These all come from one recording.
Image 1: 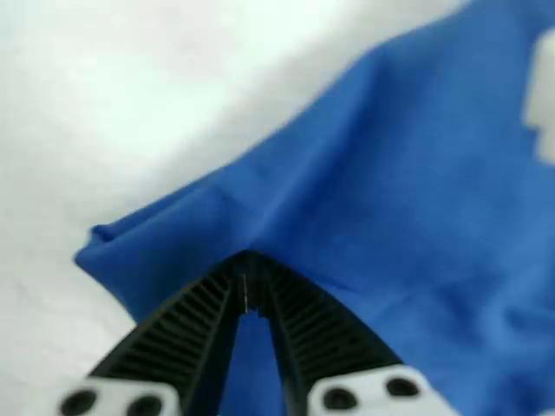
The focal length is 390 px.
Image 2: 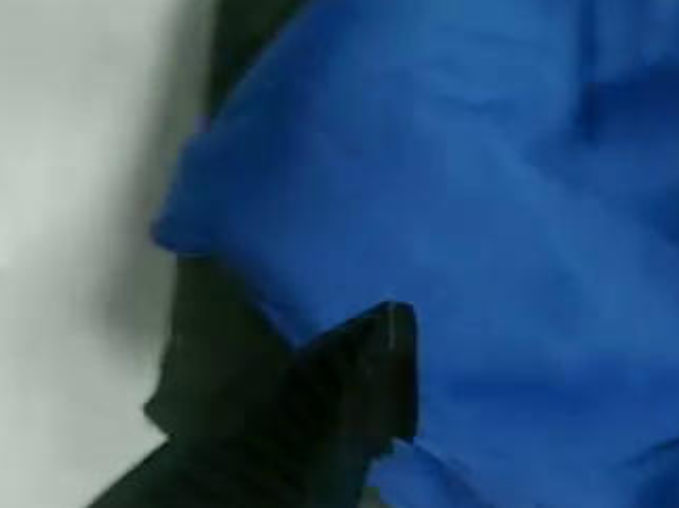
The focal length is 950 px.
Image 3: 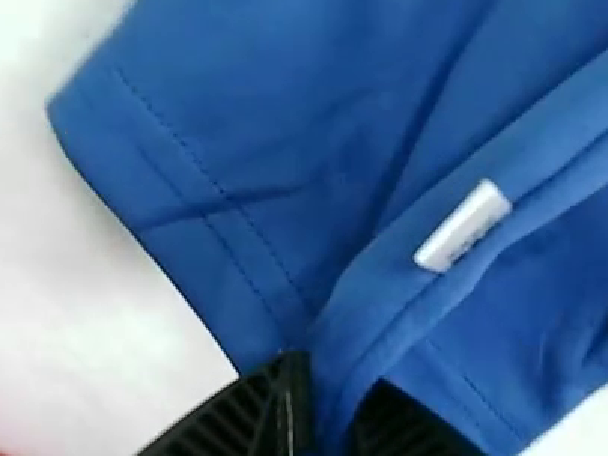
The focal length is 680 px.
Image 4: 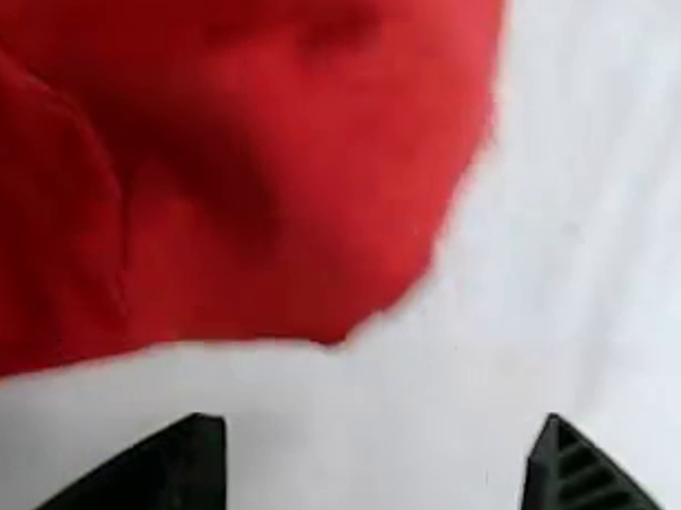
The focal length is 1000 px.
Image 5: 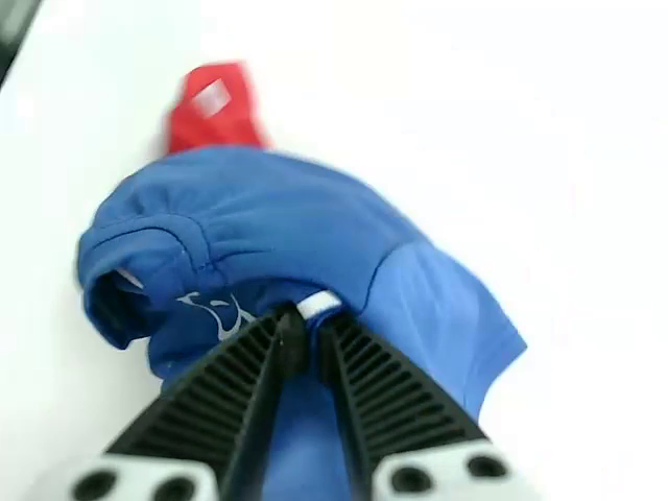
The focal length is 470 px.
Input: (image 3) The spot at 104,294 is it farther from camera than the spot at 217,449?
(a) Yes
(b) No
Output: (a)
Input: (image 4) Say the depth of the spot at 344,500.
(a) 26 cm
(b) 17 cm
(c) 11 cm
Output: (b)
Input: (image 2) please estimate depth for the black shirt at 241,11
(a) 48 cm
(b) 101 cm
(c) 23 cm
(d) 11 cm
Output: (c)
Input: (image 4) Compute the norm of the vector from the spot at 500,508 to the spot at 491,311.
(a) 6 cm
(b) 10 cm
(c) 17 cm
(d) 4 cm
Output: (d)
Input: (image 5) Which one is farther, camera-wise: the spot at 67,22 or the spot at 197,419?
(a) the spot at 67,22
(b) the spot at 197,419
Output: (a)
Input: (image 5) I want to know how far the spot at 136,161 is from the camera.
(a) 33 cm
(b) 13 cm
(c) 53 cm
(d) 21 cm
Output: (a)
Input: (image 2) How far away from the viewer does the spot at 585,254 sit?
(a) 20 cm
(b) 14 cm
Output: (a)
